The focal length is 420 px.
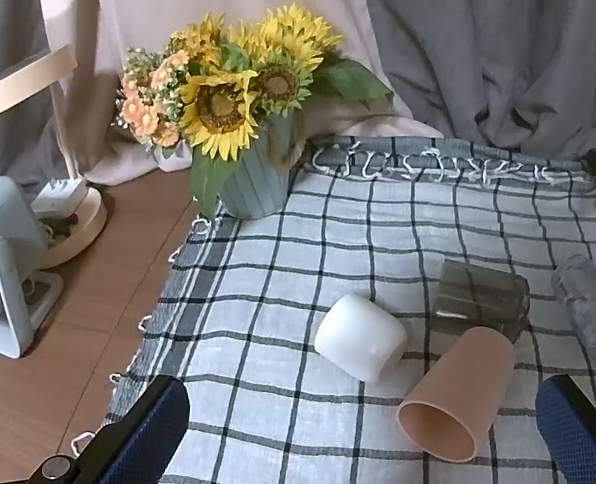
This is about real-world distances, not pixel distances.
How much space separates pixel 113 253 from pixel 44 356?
187 millimetres

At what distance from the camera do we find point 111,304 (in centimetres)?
50.2

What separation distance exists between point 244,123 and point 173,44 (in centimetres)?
13.1

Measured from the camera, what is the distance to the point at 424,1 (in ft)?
1.53

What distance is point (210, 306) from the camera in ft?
1.56

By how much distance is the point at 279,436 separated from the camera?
1.136 feet

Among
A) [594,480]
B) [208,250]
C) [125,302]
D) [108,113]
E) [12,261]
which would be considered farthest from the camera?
[108,113]

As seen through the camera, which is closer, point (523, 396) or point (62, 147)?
point (523, 396)

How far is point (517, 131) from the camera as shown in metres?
0.58

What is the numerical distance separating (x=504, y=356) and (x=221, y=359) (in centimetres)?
27.4

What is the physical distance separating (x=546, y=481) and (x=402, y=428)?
0.452 ft

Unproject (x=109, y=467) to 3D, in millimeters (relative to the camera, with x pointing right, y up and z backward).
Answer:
(-40, -44, -71)

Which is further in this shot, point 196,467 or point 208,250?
point 208,250

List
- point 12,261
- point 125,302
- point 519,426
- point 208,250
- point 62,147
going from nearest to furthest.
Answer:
point 519,426
point 12,261
point 125,302
point 208,250
point 62,147

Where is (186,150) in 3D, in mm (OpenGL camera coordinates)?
(-201, 161, -722)

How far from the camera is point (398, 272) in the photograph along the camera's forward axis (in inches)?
18.98

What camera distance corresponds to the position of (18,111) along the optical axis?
2.313 feet

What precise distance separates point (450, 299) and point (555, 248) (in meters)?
0.19

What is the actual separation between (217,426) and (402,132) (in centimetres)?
50.5

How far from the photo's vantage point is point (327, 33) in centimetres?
46.4

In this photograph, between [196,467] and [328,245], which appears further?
[328,245]

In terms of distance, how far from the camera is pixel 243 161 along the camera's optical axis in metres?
0.52

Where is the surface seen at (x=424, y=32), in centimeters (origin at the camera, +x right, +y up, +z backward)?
(16.1, 28.6, -50.2)
